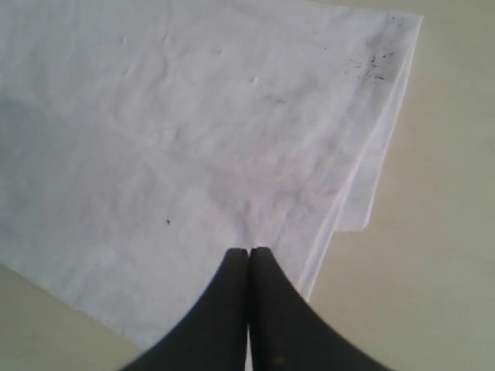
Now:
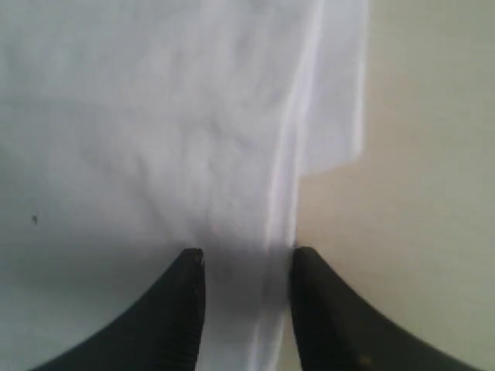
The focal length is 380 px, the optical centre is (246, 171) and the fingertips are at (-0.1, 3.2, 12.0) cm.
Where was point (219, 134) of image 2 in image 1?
[298, 201]
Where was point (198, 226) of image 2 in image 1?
[271, 244]
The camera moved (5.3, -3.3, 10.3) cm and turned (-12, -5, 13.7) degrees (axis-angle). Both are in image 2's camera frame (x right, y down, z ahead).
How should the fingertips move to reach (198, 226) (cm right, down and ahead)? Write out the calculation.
Same point in image 1: (271, 244)
Lens distortion: small
With the camera's turn undone = (271, 244) rotated by (12, 5, -13.7) degrees = (311, 153)
Disparity in x = 311 - 198 = 113 px
Pixels from centre = 311 - 246 = 65 px
Depth = (focal length * move right - pixels from centre * move ahead) / disparity = (380 * 5.3 - 65 * 10.3) / 113 = (2014 - 669.5) / 113 = 1344.5 / 113 = 11.9 cm
Right of the camera = (x - centre x) * depth / focal length = (198 - 246) * 11.9 / 380 = -1.5 cm
Down from the camera = (y - centre y) * depth / focal length = (226 - 171) * 11.9 / 380 = 1.7 cm
From the fingertips = (right, down, depth) - fingertips = (-1.5, 1.7, 11.9) - (-0.1, 3.2, 12.0) = (-1.4, -1.5, -0.1) cm
Would the fingertips close on that exact spot? maybe
